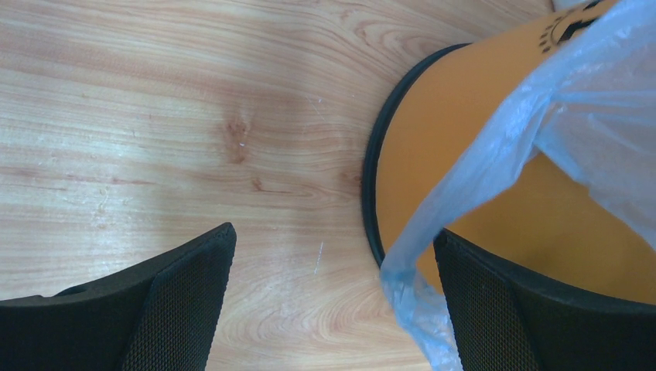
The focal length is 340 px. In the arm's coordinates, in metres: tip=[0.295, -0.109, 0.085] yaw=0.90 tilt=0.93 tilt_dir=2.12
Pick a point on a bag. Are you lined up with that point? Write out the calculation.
Bag: pixel (577, 114)
Going straight down, the gripper lands at: (285, 214)
Gap right in the picture ≈ 0.085 m
Gap up in the picture ≈ 0.051 m
Picture right, in the arm's axes = (cos(yaw), sin(yaw)) = (cos(0.90), sin(0.90)) = (0.622, 0.783)
Picture up, in the arm's axes = (-sin(yaw), cos(yaw)) = (-0.783, 0.622)
Move = gap right * picture right + gap up * picture up = 0.085 * (0.622, 0.783) + 0.051 * (-0.783, 0.622) = (0.013, 0.098) m
New position = tip + move = (0.295, -0.109) + (0.013, 0.098) = (0.308, -0.011) m
Distance to move = sqrt(0.013^2 + 0.098^2) = 0.099 m
Lined up (within 0.02 m)? 0.099 >= 0.02, so no
